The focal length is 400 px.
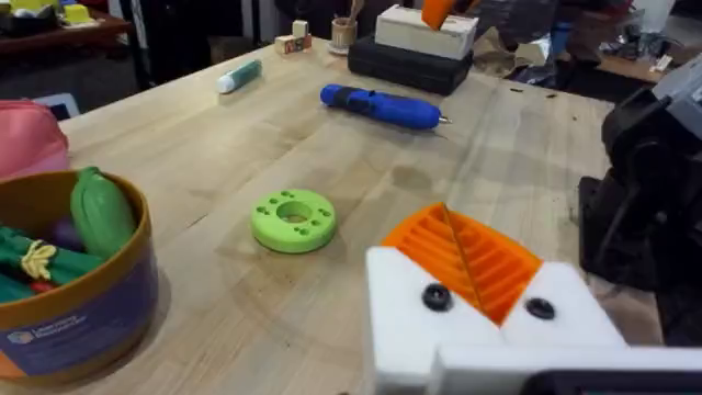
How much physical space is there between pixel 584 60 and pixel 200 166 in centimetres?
138.8

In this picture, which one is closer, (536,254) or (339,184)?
(536,254)

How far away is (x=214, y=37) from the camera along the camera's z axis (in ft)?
8.543

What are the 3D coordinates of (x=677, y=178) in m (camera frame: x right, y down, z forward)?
(0.296, -0.021, 0.358)

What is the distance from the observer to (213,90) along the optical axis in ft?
2.348

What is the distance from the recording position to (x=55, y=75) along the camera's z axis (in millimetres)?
2968

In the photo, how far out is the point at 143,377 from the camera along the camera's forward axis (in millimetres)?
286

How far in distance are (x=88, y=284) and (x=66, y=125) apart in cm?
44.9

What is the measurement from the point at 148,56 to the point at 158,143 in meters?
2.526

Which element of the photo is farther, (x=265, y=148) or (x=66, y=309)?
(x=265, y=148)

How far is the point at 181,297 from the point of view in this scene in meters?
0.345

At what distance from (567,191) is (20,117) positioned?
2.181 feet

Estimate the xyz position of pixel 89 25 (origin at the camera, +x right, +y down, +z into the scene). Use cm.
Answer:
(-87.3, -59.4, 134.8)

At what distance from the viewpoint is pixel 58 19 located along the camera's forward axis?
52.33 inches

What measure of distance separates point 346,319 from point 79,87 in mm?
3252

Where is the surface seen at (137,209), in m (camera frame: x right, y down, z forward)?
(-0.162, 0.006, 0.308)

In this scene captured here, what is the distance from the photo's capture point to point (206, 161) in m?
0.524

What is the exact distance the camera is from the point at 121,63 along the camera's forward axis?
3.275 m

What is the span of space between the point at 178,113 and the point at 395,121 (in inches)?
13.59

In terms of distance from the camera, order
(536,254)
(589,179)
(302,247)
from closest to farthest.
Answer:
(302,247) < (536,254) < (589,179)

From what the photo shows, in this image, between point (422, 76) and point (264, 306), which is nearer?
point (264, 306)

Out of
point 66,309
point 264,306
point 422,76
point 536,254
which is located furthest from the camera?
point 422,76

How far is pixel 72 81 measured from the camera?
2884mm
